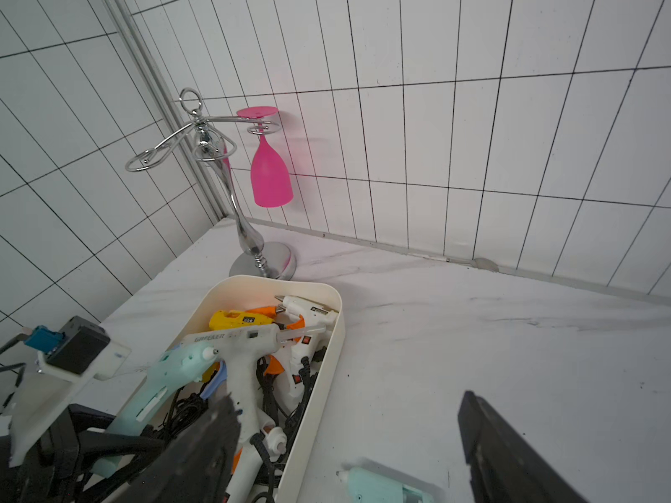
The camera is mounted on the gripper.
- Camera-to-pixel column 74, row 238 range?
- Looks like 24.4 in.
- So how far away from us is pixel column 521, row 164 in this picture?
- I'd say 16.1 in.
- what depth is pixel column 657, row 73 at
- About 11.3 in.
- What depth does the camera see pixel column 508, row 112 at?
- 15.0 in or so.
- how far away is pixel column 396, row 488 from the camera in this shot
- Depth: 12.2 in.
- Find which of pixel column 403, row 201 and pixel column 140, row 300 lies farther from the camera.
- The farther one is pixel column 140, row 300.
